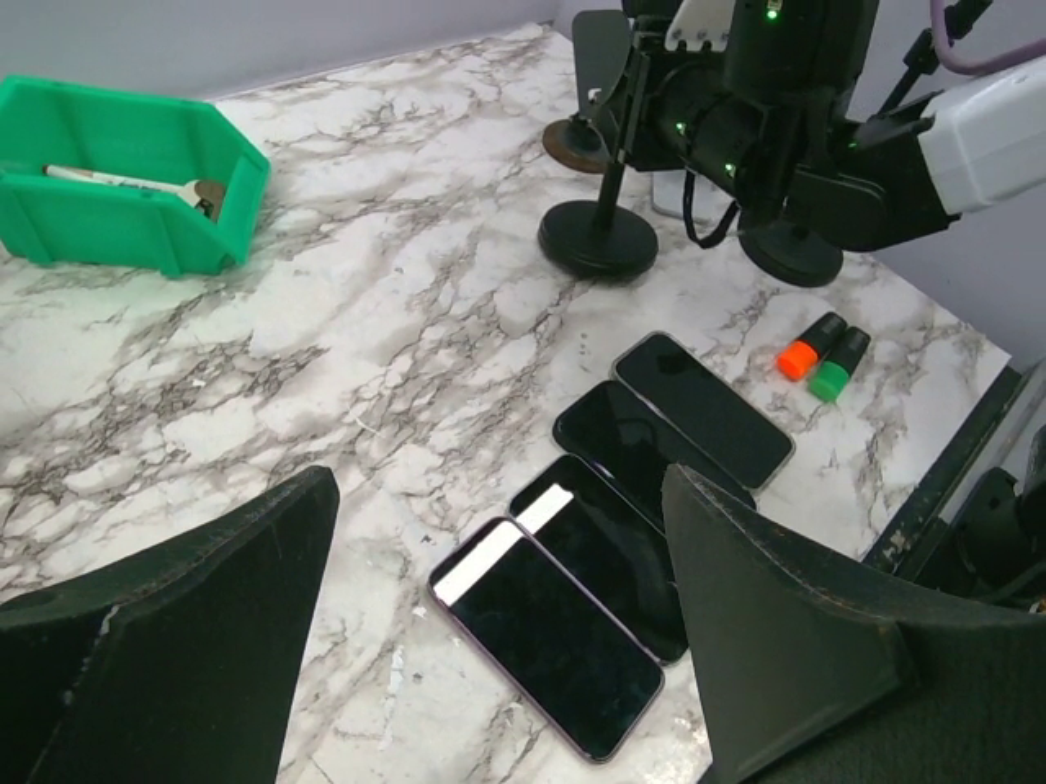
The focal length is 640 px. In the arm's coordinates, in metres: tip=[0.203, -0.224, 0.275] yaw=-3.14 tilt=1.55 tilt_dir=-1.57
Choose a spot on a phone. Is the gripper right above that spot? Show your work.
Phone: at (576, 662)
Where the gripper would land: (424, 724)
Error right in the image ~ 0.086 m
Error up in the image ~ 0.036 m
Image right, in the arm's axes = (cos(yaw), sin(yaw)) = (cos(-3.14), sin(-3.14)) = (-1.000, -0.002)
Image up, in the arm's axes = (-sin(yaw), cos(yaw)) = (0.002, -1.000)
Move = error right * image right + error up * image up = 0.086 * (-1.000, -0.002) + 0.036 * (0.002, -1.000) = (-0.086, -0.036) m
New position = tip + move = (0.203, -0.224) + (-0.086, -0.036) = (0.117, -0.260) m
Length of the move = sqrt((-0.086)**2 + (-0.036)**2) = 0.093 m
Lined up (within 0.02 m)? 0.093 >= 0.02, so no
